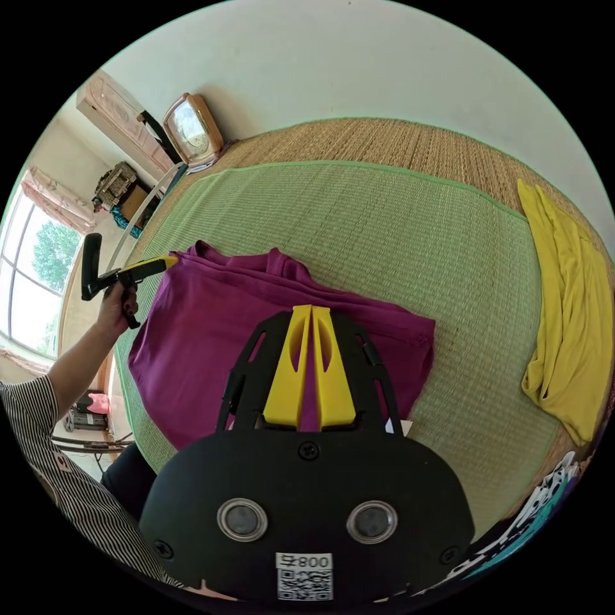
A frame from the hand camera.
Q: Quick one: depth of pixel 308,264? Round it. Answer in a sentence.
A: Pixel 308,264 sits 24 cm from the camera.
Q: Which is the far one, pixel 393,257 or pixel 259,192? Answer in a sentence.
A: Ranking pixel 393,257 and pixel 259,192 by depth, the farther comes out as pixel 259,192.
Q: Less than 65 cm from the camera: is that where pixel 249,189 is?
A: Yes
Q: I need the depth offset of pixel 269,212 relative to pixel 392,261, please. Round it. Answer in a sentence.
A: With pixel 392,261 set to zero depth, pixel 269,212 sits at 10 cm.
